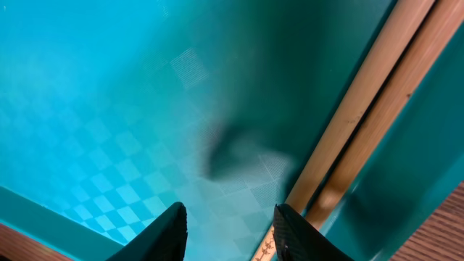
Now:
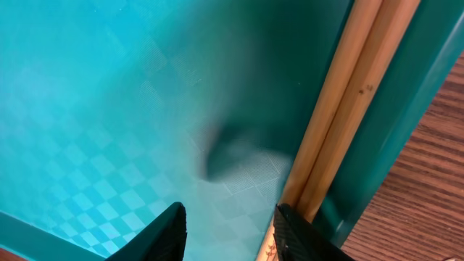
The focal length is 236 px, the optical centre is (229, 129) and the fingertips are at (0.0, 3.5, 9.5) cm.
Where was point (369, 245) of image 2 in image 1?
[423, 242]
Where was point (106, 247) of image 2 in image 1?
[122, 233]
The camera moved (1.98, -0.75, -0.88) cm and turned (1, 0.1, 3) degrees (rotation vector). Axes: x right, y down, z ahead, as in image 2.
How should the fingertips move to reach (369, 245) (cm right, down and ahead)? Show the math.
Match in image 1: (423, 242)
Lens distortion: small
Without the rotation = (423, 242) rotated by (-1, -0.1, -3) degrees = (430, 237)
Parallax in x = 430 - 369 = 61 px
Pixels from centre = 430 - 229 = 201 px
Depth = (focal length × move right - pixels from centre × move ahead) / parallax = (236 × 1.98 - 201 × (-0.88)) / 61 = (467.28 - (-176.88)) / 61 = 644.16 / 61 = 10.6 cm
Right of the camera = (x - centre x) × depth / focal length = (369 - 229) × 10.6 / 236 = 6.3 cm
Down from the camera = (y - centre y) × depth / focal length = (245 - 129) × 10.6 / 236 = 5.2 cm
Offset = (right, down, depth) - fingertips = (6.3, 5.2, 10.6) - (0.0, 3.5, 9.5) = (6.3, 1.7, 1.1) cm
Would the fingertips close on that exact spot? no
